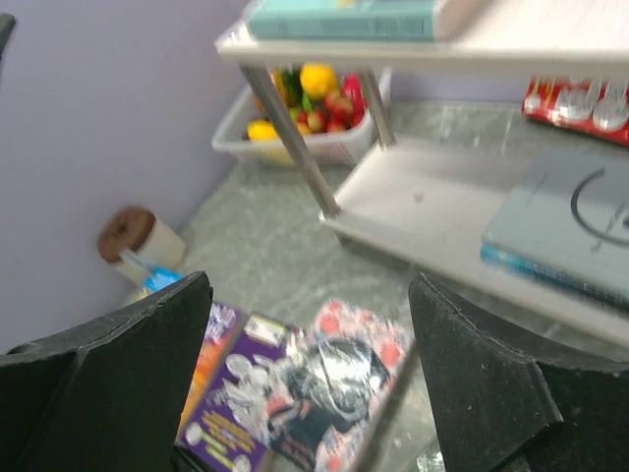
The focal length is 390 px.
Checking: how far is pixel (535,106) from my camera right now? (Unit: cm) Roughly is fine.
~62cm.
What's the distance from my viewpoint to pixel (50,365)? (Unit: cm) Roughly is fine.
~6cm.
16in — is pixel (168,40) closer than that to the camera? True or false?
False.
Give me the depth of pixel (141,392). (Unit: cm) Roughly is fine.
~9cm.
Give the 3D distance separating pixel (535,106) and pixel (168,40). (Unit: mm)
~680mm.
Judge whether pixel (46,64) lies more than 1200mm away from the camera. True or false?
False.
